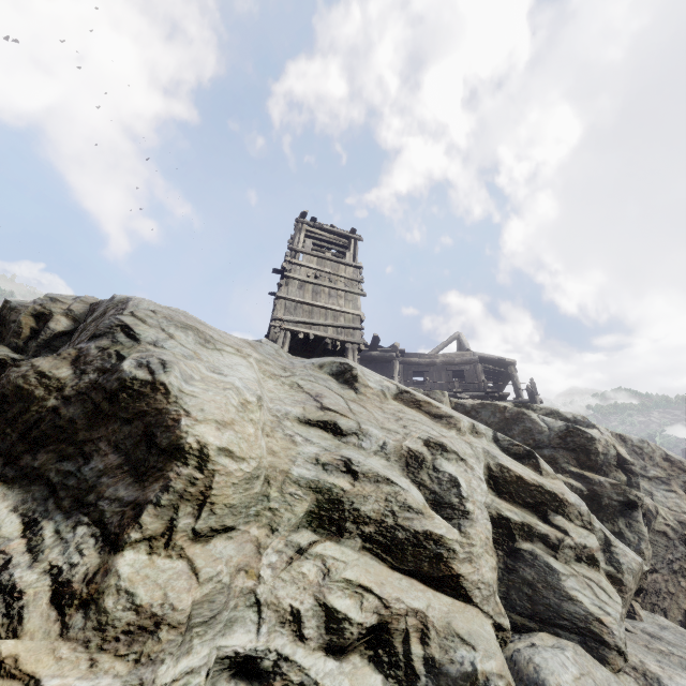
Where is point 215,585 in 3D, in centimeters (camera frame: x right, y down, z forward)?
(-84, 160, 227)

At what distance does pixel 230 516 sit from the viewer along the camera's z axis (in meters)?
2.58

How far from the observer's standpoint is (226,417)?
2.62 meters

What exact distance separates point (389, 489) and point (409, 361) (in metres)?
18.7

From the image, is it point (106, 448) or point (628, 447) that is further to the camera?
point (628, 447)

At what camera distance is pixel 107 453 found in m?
2.48

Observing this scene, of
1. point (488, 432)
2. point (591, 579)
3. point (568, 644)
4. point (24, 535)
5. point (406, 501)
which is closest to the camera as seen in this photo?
point (24, 535)

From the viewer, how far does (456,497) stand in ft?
12.9

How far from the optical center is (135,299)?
389cm

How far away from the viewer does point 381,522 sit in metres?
3.38

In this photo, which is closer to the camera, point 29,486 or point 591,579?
point 29,486

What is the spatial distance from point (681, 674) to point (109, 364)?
699cm

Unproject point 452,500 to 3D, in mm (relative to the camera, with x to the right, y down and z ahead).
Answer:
(1256, 1795, 3920)

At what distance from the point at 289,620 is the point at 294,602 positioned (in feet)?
0.35

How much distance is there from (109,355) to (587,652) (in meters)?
5.90

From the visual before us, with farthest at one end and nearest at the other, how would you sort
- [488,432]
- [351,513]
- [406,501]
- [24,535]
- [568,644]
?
[488,432], [568,644], [406,501], [351,513], [24,535]

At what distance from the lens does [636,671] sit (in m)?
3.93

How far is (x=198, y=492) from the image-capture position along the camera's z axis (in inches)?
91.4

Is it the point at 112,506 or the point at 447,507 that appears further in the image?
the point at 447,507

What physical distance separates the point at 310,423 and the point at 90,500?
217 centimetres

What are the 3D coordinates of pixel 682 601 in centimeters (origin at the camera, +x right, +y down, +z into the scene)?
(765, 584, 773)

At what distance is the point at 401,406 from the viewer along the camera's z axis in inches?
213

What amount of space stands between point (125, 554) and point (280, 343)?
11098 millimetres
